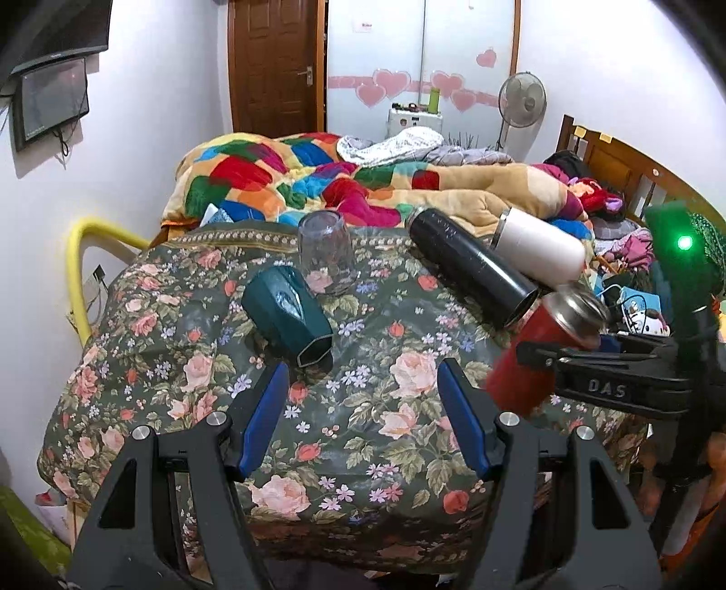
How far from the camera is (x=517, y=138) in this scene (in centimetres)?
173.2

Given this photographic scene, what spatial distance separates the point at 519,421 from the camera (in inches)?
2.69

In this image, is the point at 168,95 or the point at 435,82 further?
the point at 435,82

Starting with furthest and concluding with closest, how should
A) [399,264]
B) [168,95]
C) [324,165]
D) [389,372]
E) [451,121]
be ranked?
[451,121]
[168,95]
[324,165]
[399,264]
[389,372]

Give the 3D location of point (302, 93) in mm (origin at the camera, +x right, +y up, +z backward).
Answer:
(-575, 1848, -2060)

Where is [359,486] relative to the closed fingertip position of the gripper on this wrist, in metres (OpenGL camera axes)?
(-0.004, -0.120, -0.053)

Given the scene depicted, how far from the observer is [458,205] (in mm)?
669

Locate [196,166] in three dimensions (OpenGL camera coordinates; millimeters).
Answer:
(-491, 368, -648)

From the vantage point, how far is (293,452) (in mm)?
201

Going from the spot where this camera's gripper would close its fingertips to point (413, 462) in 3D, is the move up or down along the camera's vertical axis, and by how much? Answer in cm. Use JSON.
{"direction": "down", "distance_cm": 10.7}

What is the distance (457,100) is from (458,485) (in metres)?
2.333

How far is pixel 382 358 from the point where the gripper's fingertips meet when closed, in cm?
14.7

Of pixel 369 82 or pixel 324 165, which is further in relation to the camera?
pixel 369 82

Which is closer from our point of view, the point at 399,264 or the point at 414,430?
the point at 414,430

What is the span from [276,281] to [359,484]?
19.4 centimetres

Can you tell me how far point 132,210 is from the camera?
1.041 meters

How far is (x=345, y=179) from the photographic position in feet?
2.293

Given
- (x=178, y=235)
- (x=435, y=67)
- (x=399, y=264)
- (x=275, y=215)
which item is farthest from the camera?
(x=435, y=67)

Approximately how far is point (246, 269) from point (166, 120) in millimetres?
1763

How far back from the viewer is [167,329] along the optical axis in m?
0.312

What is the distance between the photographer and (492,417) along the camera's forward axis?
7.5 centimetres

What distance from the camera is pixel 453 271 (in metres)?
0.326

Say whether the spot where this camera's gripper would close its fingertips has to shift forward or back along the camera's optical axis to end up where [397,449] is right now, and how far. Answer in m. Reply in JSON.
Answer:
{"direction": "forward", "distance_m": 0.078}

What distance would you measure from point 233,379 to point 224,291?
5.96 inches

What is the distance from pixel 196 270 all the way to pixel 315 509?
0.514 metres

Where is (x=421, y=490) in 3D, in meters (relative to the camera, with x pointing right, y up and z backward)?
(0.047, -0.161, -0.182)

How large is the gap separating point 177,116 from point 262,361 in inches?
80.70
